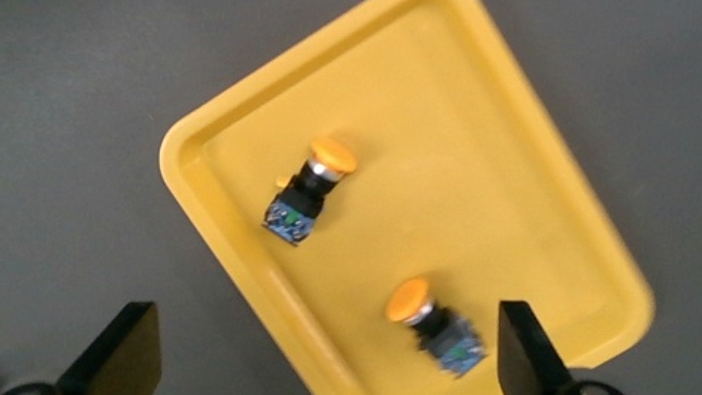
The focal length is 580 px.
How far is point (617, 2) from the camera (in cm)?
43.4
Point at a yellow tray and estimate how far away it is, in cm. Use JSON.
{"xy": [468, 196], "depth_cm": 46.0}
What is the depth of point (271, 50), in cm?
44.6
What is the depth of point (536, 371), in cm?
11.5
